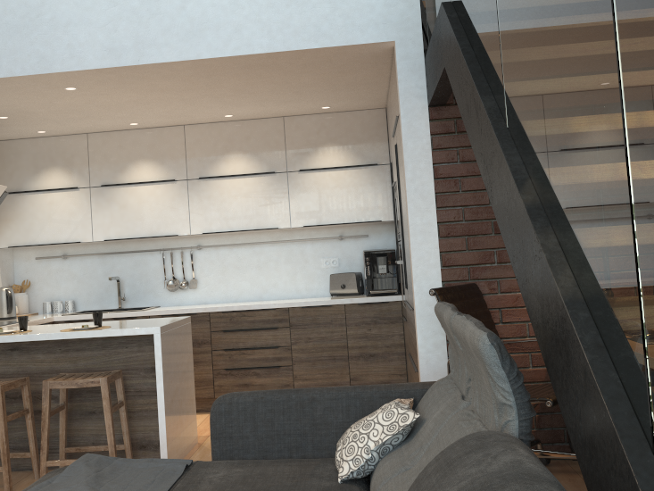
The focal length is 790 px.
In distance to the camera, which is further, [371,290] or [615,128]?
[371,290]

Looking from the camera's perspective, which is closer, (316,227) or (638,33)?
(638,33)

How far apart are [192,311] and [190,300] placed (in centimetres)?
62

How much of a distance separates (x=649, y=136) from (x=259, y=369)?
5.35 meters

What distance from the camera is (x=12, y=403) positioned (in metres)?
4.84

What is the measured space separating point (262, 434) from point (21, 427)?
2.31 meters

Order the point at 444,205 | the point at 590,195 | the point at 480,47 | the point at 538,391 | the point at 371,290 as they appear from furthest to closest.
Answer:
1. the point at 371,290
2. the point at 444,205
3. the point at 538,391
4. the point at 480,47
5. the point at 590,195

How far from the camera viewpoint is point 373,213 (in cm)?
660

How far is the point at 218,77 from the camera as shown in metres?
5.07

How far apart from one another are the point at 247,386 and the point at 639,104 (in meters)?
5.39

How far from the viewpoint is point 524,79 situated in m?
2.12

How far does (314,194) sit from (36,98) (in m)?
2.39

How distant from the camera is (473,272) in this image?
4494 millimetres

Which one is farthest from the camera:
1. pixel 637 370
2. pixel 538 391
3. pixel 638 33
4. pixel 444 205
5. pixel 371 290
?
pixel 371 290

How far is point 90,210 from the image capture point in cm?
673

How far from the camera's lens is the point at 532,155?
6.88 ft

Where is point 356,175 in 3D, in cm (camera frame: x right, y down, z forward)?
(24, -59, 661)

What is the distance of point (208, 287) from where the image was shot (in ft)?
22.9

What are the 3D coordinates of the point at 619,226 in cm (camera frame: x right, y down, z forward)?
(52, -3, 143)

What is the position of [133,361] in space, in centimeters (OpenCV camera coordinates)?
(-118, 71, 481)

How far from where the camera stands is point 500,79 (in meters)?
2.46

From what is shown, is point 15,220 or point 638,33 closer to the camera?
point 638,33

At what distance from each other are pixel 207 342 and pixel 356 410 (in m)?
3.36
